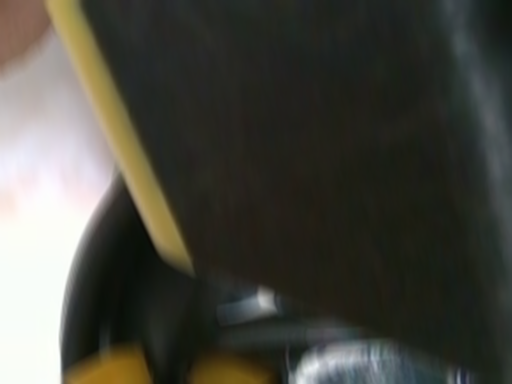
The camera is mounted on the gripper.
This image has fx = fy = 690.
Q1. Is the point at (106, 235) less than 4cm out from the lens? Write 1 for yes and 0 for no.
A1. 0

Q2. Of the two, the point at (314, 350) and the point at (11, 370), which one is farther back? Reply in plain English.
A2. The point at (11, 370) is further away.

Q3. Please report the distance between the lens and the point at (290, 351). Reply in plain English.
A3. I'd estimate 10.1cm.

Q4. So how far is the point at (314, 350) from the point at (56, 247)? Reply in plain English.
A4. My estimate is 12.3cm.

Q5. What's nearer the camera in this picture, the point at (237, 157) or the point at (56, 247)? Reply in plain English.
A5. The point at (237, 157) is closest.

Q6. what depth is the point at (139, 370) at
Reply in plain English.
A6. Its depth is about 8.7cm.

